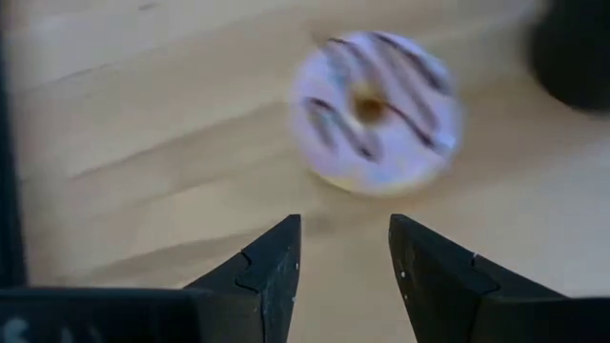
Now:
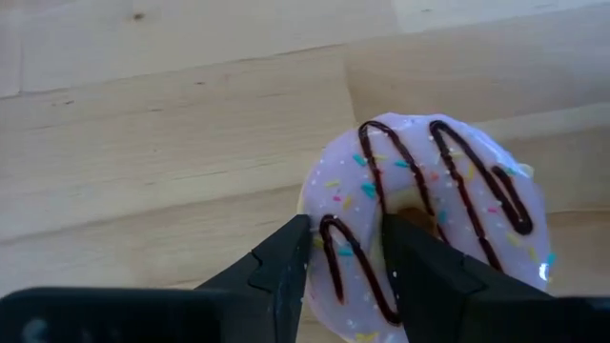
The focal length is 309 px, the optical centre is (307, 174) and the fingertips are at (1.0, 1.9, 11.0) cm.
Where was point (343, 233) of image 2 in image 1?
[326, 108]
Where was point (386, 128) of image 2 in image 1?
[344, 41]
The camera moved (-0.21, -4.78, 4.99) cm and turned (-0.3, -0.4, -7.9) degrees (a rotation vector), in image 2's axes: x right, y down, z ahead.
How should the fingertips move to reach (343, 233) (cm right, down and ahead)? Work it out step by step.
Match in image 1: (326, 108)
Lens distortion: small
Without the rotation = (326, 108) rotated by (0.3, 0.4, 7.9) degrees = (337, 110)
Shift in y = 110 - 233 = -123 px
Pixels from centre = 110 - 174 = -64 px
Depth = (focal length * move down - pixels from centre * move ahead) / shift = (309 * (-4.78) - (-64) * 4.99) / (-123) = (-1477.02 - (-319.36)) / (-123) = -1157.66 / (-123) = 9.4 cm
Right of the camera = (x - centre x) * depth / focal length = (343 - 307) * 9.4 / 309 = 1.1 cm
Down from the camera = (y - centre y) * depth / focal length = (233 - 174) * 9.4 / 309 = 1.8 cm
From the fingertips = (right, down, depth) - fingertips = (1.1, 1.8, 9.4) - (1.0, 1.9, 11.0) = (0.1, -0.1, -1.6) cm
If I closed now, would that point be between the fingertips? yes
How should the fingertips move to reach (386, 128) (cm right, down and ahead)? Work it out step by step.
Match in image 1: (344, 41)
Lens distortion: small
Without the rotation = (344, 41) rotated by (0.3, 0.4, 7.9) degrees = (364, 45)
Shift in y = 45 - 128 = -83 px
Pixels from centre = 45 - 174 = -129 px
Depth = (focal length * move down - pixels from centre * move ahead) / shift = (309 * (-4.78) - (-129) * 4.99) / (-83) = (-1477.02 - (-643.71)) / (-83) = -833.31 / (-83) = 10.0 cm
Right of the camera = (x - centre x) * depth / focal length = (386 - 307) * 10.0 / 309 = 2.6 cm
Down from the camera = (y - centre y) * depth / focal length = (128 - 174) * 10.0 / 309 = -1.5 cm
From the fingertips = (right, down, depth) - fingertips = (2.6, -1.5, 10.0) - (1.0, 1.9, 11.0) = (1.6, -3.4, -1.0) cm
If I closed now, would that point be between the fingertips? no
